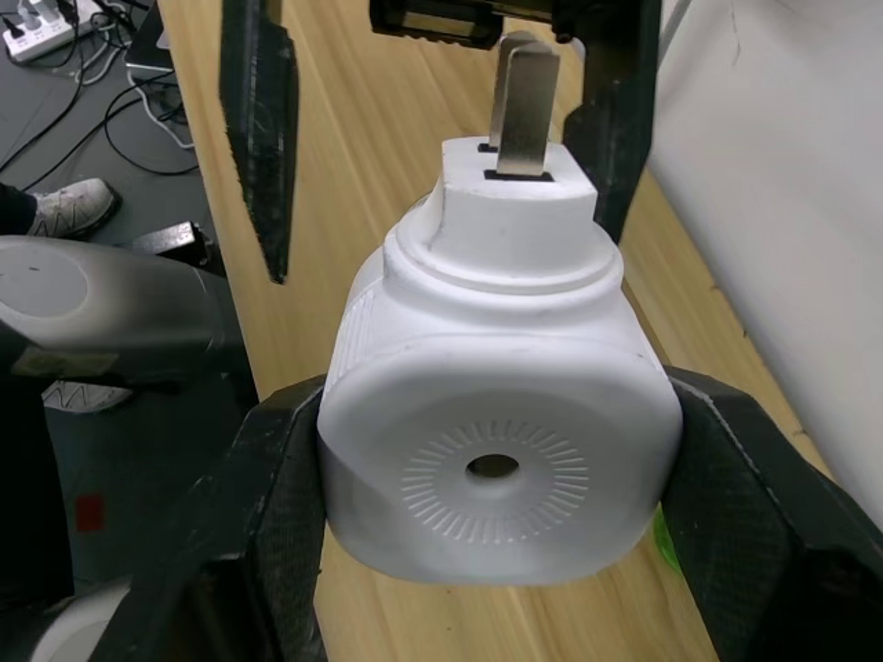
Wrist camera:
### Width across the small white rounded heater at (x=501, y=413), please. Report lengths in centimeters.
The small white rounded heater at (x=501, y=413): about 4.8 centimeters.

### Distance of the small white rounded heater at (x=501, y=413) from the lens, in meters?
The small white rounded heater at (x=501, y=413) sits about 0.076 meters away.

